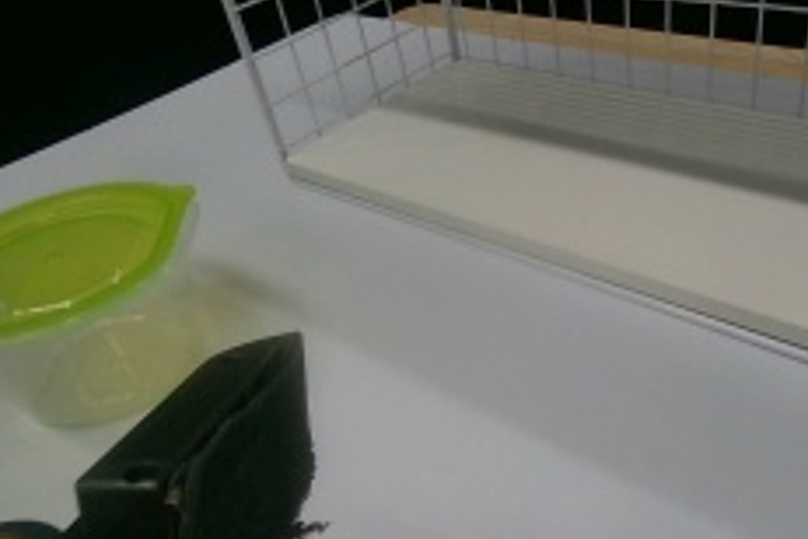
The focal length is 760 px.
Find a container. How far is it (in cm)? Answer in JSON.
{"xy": [47, 292], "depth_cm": 27.7}
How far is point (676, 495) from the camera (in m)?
0.244
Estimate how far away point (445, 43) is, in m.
0.541
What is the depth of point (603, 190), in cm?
36.3
